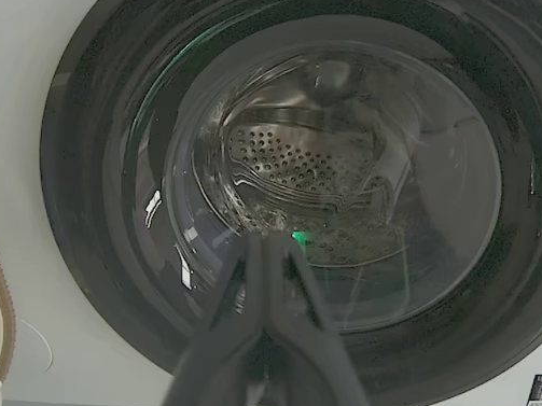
<question>what's the real distance point <31, 163> to point <439, 65>
Report lengths in inches. Round it. Return JSON.</question>
<answer>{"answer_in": 14}</answer>
<question>How much is the distance from point <68, 289> to point <226, 5>, in inches? Round it. Return JSON.</question>
<answer>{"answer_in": 13}</answer>
<question>Length of the straight line joining point <129, 96> and point <213, 21>, in inches? Round it. Return JSON.</question>
<answer>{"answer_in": 3}</answer>
<question>please estimate depth for point <213, 21>
Report lengths in inches. Round it. Return JSON.</question>
<answer>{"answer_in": 14}</answer>
<question>Need depth of point <68, 289> from the camera. Report lengths in inches. Round it. Return JSON.</question>
<answer>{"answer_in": 21}</answer>
<question>If I'm looking through this camera, how far away is point <445, 97>, in inches? Round it. Return JSON.</question>
<answer>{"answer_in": 16}</answer>
<question>In this picture, how far from the camera is point <439, 65>, in inches? Round it. Return JSON.</question>
<answer>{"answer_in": 15}</answer>
